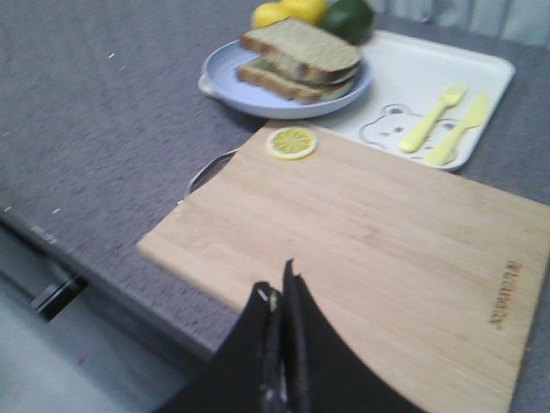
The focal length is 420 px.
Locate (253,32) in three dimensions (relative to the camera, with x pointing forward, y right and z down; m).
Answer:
(0.561, -0.026, -0.216)

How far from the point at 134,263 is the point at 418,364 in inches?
10.40

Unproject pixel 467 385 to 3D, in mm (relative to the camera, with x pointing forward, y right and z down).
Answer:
(298, 136, 131)

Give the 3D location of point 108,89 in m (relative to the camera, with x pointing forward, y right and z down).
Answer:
(0.634, -0.243, -0.160)

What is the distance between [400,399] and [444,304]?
0.31 meters

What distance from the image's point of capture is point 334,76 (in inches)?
20.59

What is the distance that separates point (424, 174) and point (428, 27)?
1.287 feet

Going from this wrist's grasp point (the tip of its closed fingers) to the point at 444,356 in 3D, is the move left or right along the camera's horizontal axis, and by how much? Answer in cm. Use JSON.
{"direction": "right", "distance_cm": 12.3}

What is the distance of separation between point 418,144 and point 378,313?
23.6cm

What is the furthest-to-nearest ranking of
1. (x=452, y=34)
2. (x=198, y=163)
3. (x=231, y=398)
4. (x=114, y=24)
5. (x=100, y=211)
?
(x=114, y=24) → (x=452, y=34) → (x=198, y=163) → (x=100, y=211) → (x=231, y=398)

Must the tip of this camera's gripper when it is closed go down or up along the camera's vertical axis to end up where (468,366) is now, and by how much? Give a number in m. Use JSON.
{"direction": "down", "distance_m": 0.090}

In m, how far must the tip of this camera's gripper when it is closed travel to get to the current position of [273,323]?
0.03

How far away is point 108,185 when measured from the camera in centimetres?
48.6

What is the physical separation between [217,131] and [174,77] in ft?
0.53

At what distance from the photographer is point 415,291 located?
1.155ft

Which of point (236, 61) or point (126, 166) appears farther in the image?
point (236, 61)

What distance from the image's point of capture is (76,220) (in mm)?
451

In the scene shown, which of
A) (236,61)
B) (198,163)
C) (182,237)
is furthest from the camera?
(236,61)

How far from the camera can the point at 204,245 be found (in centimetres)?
39.8

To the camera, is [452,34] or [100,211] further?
[452,34]

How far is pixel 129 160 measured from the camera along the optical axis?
515 millimetres

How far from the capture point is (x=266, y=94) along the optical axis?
566mm

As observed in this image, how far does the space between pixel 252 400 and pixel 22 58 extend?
818 mm

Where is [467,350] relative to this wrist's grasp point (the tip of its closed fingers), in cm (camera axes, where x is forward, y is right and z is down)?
(19.8, 14.0, 8.2)

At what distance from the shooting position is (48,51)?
729mm

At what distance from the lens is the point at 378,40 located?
688 millimetres

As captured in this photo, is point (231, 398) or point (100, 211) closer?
point (231, 398)
